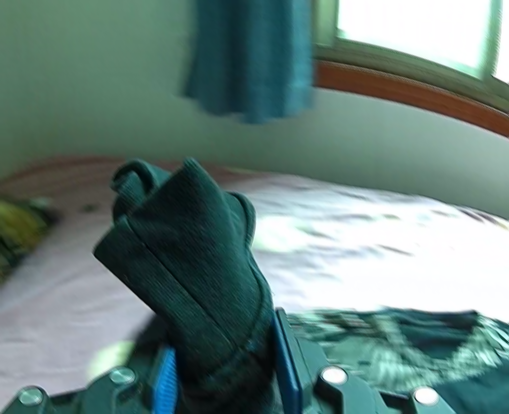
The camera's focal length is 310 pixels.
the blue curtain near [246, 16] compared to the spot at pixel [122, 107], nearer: The blue curtain near [246, 16].
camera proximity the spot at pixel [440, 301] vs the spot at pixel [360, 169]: The spot at pixel [440, 301].
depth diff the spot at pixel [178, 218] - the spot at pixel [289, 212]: -545mm.
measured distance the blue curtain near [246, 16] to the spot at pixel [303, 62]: 185mm.
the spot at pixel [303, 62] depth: 645mm.
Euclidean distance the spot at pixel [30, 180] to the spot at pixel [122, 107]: 339mm.
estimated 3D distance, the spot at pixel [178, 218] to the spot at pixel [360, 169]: 835mm.
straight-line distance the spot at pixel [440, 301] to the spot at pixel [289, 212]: 352mm.
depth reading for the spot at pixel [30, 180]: 677mm.
